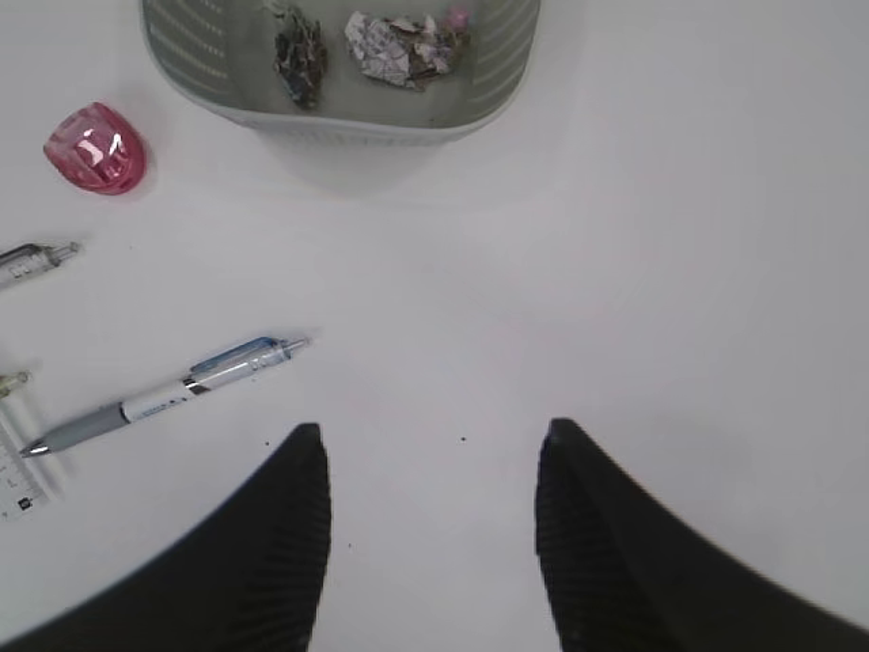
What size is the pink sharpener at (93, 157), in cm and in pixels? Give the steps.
Actual size ~ 3.9 cm
Opposite edges: (70, 181), (128, 124)
Size in the image = sqrt((128 - 70)**2 + (181 - 124)**2) = 81 px
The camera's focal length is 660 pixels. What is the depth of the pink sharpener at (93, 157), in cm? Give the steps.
Depth = focal length * actual size / size in the image = 660 * 3.9 / 81 = 31.8 cm
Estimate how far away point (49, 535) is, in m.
0.341
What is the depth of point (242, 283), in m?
0.345
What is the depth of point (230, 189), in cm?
34.3
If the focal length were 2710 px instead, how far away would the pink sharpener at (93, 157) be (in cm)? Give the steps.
Depth = focal length * actual size / size in the image = 2710 * 3.9 / 81 = 130.5 cm
